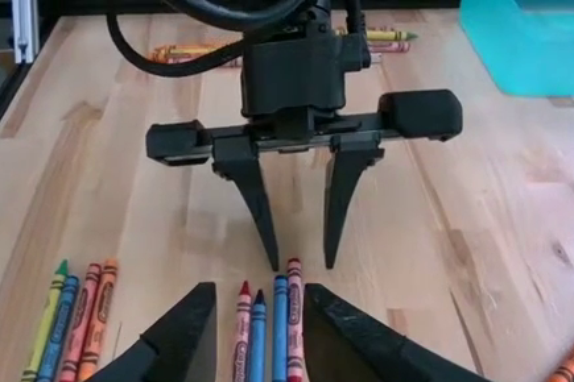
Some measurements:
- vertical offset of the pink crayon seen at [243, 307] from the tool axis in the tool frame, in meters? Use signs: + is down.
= 0.079
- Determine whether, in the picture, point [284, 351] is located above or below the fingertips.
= below
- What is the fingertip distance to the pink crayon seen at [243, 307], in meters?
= 0.157
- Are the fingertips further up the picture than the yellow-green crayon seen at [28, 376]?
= yes
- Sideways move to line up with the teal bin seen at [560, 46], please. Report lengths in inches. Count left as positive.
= -10.8
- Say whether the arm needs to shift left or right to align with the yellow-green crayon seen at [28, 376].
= left
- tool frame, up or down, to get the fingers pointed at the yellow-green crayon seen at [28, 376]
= down
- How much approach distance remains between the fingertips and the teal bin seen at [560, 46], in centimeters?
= 29.8
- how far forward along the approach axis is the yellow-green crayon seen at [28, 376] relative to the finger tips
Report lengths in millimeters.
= 101
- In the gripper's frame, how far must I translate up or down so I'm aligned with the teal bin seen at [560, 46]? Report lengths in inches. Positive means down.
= -3.1
